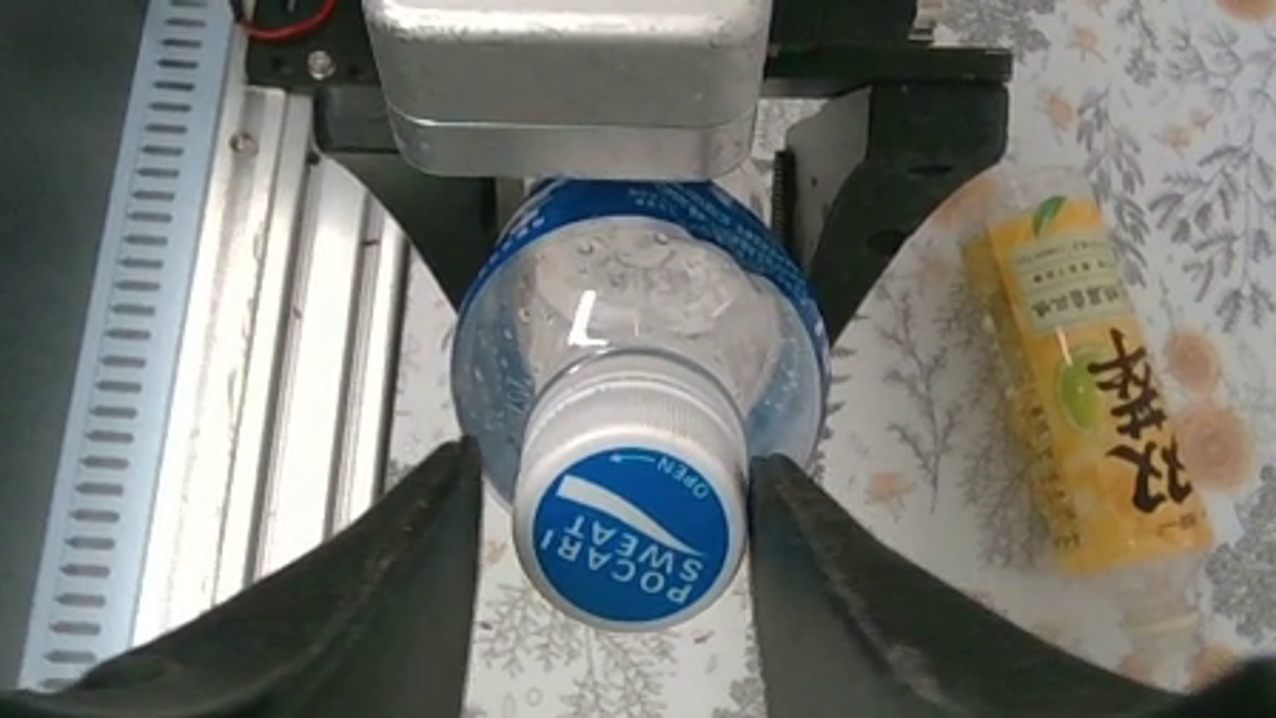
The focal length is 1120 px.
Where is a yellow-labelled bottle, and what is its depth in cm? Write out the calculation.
Pixel: (1092, 388)
Edge pixels: (1023, 439), (1160, 391)
Span in the image = sqrt((1160 - 1023)^2 + (439 - 391)^2) = 145 px
Physical span ≈ 5.8 cm
Distance from the camera = focal length * physical span / span in the image = 1120 * 5.8 / 145 = 44.8 cm
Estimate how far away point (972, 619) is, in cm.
8.9
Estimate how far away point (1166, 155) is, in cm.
57.0
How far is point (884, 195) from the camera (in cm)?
19.0
